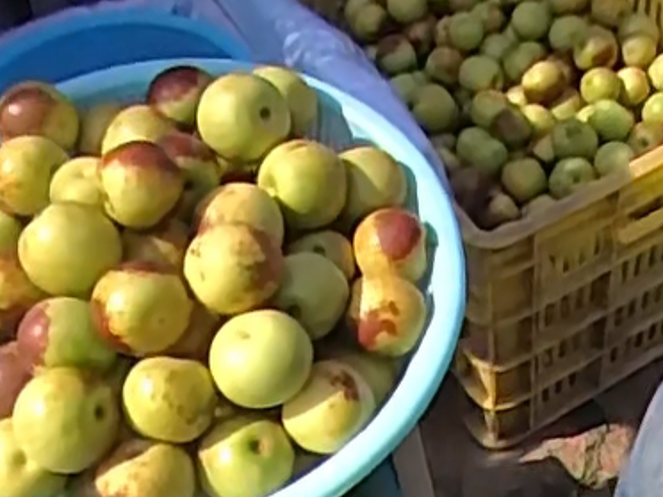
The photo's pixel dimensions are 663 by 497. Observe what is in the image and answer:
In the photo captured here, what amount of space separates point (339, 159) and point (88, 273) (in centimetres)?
12.6

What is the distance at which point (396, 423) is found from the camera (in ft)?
1.464

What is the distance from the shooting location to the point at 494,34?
3.499ft

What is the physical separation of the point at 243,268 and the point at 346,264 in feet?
0.238

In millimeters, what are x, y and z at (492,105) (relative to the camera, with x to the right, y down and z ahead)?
(152, -135, 1000)

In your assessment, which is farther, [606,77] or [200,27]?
[200,27]

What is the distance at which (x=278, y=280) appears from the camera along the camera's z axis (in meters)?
0.448

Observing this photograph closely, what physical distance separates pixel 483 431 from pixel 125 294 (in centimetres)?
57.6

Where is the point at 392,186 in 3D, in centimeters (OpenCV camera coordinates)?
(3.0, -3.0, 51.6)

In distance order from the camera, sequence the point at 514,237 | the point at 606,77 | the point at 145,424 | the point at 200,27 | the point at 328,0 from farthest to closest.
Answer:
1. the point at 328,0
2. the point at 200,27
3. the point at 606,77
4. the point at 514,237
5. the point at 145,424

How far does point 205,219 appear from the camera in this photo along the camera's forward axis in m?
0.472

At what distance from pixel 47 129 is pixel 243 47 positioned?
54.5 centimetres

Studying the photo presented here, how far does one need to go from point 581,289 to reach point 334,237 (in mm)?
417

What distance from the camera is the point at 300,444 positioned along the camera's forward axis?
455 mm

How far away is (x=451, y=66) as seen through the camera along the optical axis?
41.26 inches

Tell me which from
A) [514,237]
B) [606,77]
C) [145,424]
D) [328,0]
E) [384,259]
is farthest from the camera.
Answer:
[328,0]

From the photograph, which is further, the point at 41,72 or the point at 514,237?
the point at 41,72

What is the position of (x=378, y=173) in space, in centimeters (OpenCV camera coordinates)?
(2.3, -3.6, 51.5)

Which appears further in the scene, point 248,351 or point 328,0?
point 328,0

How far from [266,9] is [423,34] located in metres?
0.174

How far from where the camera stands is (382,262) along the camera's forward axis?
19.23 inches

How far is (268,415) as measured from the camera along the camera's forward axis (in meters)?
0.450

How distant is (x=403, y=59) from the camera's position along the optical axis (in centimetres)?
107.2
